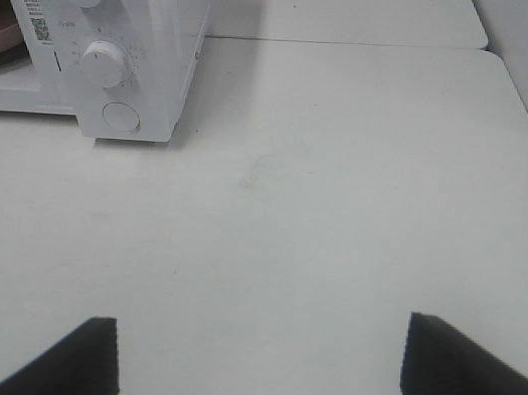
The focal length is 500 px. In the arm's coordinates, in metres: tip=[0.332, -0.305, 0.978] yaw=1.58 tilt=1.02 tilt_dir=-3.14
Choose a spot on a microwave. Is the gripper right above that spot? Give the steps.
Microwave: pixel (141, 60)
Going straight down, the gripper lands: below the image
Gap right in the image ~ -0.099 m
Gap up in the image ~ 0.343 m
Image right, in the arm's axes = (cos(yaw), sin(yaw)) = (cos(1.58), sin(1.58)) = (-0.009, 1.000)
Image up, in the arm's axes = (-sin(yaw), cos(yaw)) = (-1.000, -0.009)
Move = gap right * image right + gap up * image up = -0.099 * (-0.009, 1.000) + 0.343 * (-1.000, -0.009) = (-0.342, -0.102) m
Target = tip + move = (0.332, -0.305) + (-0.342, -0.102) = (-0.010, -0.407) m
Length of the move = sqrt((-0.342)**2 + (-0.102)**2) = 0.357 m
Lined up (within 0.02 m)? 0.357 >= 0.02, so no
